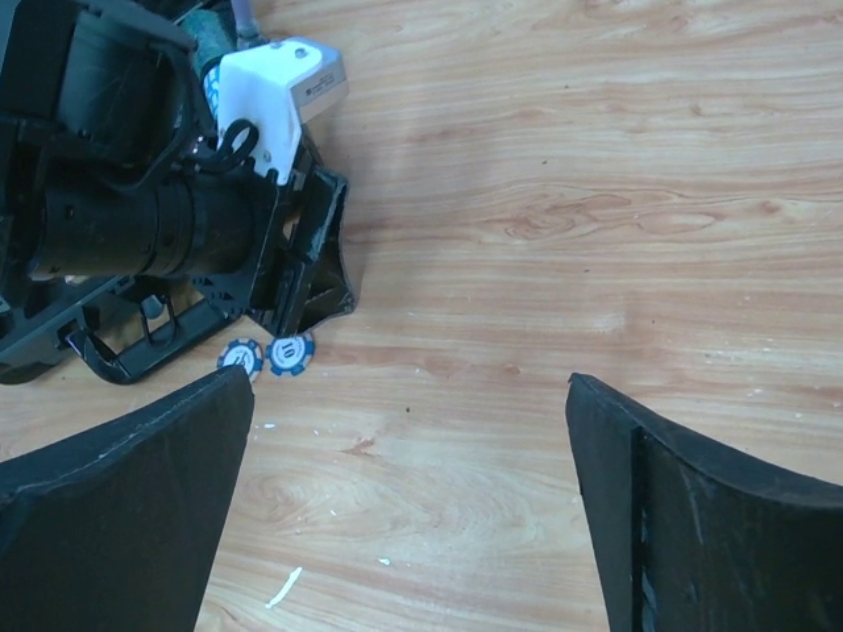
Measured sideways from the fingers, the position of the blue-white chip at (289, 352) is 3.8 inches to the left.
